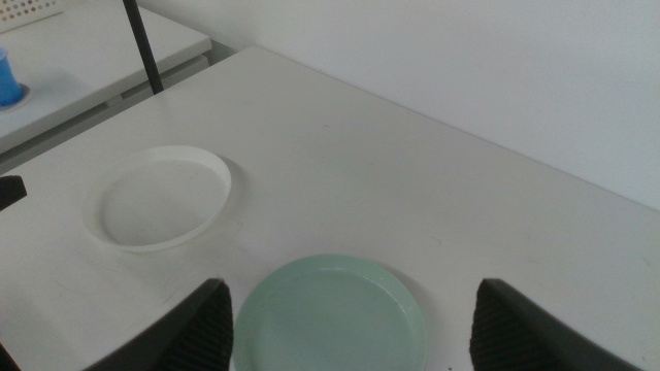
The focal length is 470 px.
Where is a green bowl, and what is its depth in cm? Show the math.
Position in the image: (330, 315)
Opposite edges: (239, 312), (421, 312)
Size in the image = 421 - 239 = 182 px
Actual size: about 18.2 cm
Distance = focal length * actual size / size in the image = 470 * 18.2 / 182 = 47.0 cm
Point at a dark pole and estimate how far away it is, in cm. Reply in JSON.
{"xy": [144, 46], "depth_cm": 76.5}
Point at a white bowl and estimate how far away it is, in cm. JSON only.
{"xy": [160, 196], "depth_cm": 62.1}
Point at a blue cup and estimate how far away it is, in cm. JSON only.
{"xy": [8, 76], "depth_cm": 75.4}
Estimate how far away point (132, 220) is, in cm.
59.4
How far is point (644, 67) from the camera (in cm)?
50.5
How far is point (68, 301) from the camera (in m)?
0.512
